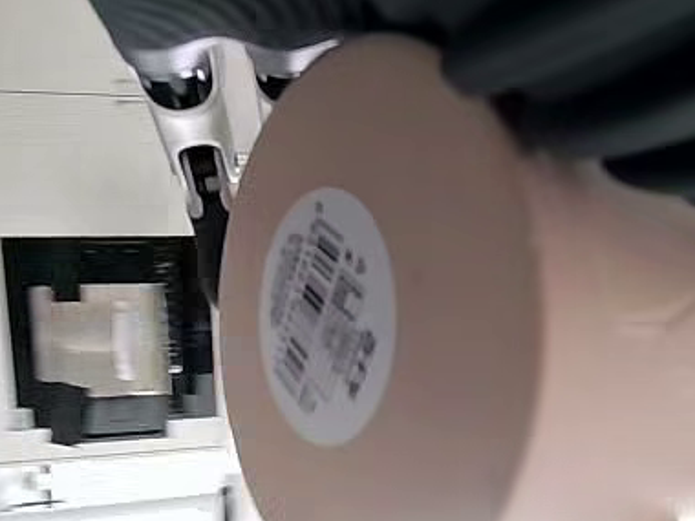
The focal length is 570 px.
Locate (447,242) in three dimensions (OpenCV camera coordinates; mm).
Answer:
(12, -2, 70)

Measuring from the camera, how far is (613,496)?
7.1cm

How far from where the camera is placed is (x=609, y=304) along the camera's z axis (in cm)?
6.5

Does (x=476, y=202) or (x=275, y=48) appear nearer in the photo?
(x=476, y=202)

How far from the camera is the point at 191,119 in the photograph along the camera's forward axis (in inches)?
5.19

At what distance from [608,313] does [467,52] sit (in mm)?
33

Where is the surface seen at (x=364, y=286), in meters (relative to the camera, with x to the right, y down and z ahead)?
(0.002, 0.004, 0.081)

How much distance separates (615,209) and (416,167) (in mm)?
25

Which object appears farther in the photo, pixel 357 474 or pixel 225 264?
pixel 225 264

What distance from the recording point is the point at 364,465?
0.267ft

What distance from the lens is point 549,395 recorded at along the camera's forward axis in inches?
2.40

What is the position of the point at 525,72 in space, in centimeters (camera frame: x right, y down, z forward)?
(1.8, -1.9, 6.0)

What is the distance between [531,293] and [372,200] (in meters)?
0.028

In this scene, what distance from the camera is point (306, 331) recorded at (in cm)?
9.2

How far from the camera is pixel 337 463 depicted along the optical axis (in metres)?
0.086

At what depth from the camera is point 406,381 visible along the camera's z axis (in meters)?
0.075

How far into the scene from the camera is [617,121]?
0.187 ft

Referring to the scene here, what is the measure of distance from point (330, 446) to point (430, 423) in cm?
2.2

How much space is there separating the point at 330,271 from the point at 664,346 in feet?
0.156
